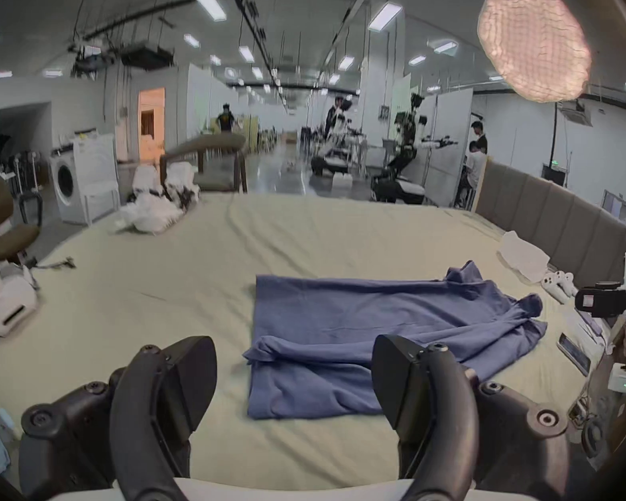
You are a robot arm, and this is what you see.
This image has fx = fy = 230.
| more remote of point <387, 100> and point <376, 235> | point <387, 100> |
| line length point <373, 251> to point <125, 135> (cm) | 821.2 |
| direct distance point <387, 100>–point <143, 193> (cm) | 633.8 |
